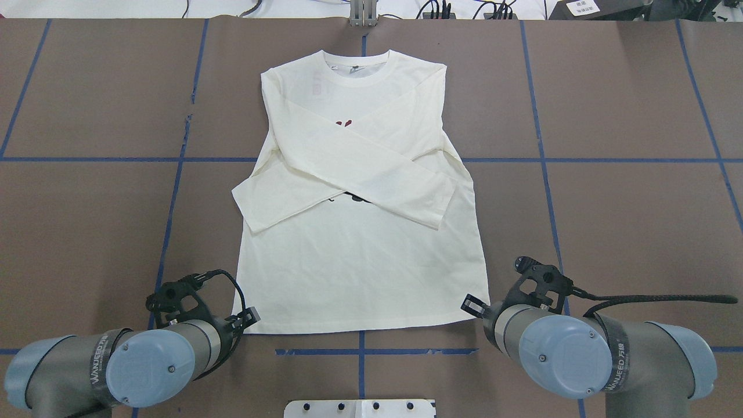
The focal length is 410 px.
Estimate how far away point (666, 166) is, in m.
0.899
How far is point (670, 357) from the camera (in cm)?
41.0
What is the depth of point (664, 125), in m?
0.936
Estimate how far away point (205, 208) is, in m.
0.854
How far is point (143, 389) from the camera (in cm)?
42.3
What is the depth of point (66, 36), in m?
1.019
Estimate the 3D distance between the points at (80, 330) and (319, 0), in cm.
102.8
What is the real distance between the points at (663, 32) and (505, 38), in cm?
40.3
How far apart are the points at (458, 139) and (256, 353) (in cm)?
61.5
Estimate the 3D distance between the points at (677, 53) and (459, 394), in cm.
99.2
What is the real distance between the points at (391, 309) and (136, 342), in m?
0.457
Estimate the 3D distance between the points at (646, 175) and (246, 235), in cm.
87.0
